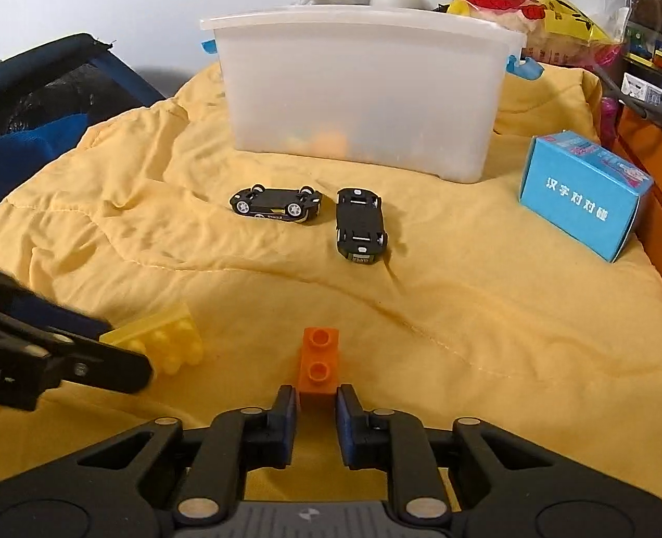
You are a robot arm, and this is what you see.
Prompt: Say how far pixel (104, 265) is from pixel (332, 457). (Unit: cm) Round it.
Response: About 19cm.

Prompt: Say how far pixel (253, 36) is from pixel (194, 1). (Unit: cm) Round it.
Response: About 71cm.

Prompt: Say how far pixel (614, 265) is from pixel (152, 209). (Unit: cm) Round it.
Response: About 35cm.

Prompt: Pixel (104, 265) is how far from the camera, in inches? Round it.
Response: About 9in.

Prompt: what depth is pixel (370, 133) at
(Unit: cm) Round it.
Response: About 31cm.

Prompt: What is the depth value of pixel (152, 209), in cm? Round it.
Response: About 27cm.

